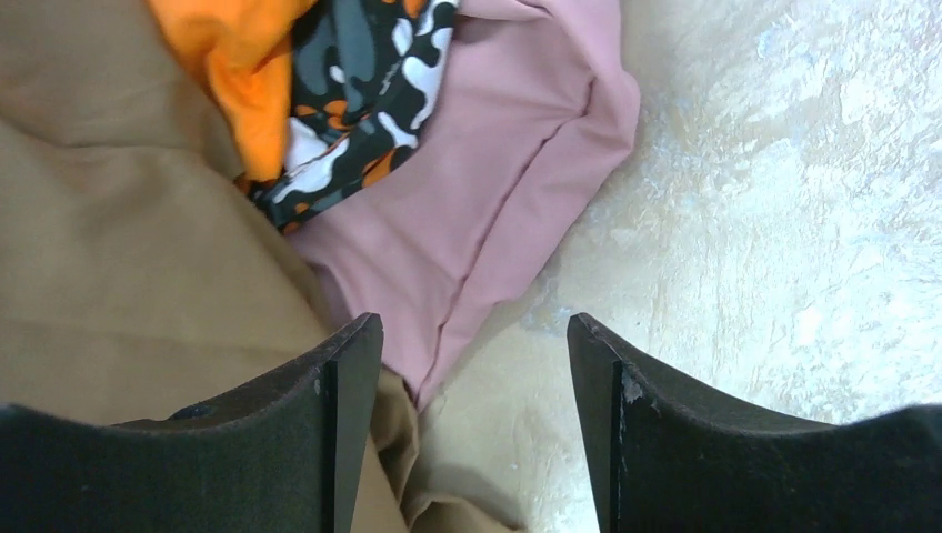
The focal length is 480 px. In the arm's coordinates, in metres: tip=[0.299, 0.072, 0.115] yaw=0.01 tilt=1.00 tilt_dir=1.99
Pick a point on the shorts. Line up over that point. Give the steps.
Shorts: at (489, 189)
Going straight down, the gripper lands at: (589, 303)
Offset right in the picture ≈ -0.039 m
Offset up in the picture ≈ 0.055 m
Picture right, in the arm's axes = (cos(yaw), sin(yaw)) = (cos(0.01), sin(0.01)) = (1.000, 0.010)
Picture up, in the arm's axes = (-sin(yaw), cos(yaw)) = (-0.010, 1.000)
Move = offset right * picture right + offset up * picture up = -0.039 * (1.000, 0.010) + 0.055 * (-0.010, 1.000) = (-0.040, 0.055) m
Target = tip + move = (0.299, 0.072) + (-0.040, 0.055) = (0.259, 0.127) m
Distance to move = sqrt((-0.040)^2 + 0.055^2) = 0.068 m
Lined up before moving (within 0.02 m)? 0.068 >= 0.02, so no
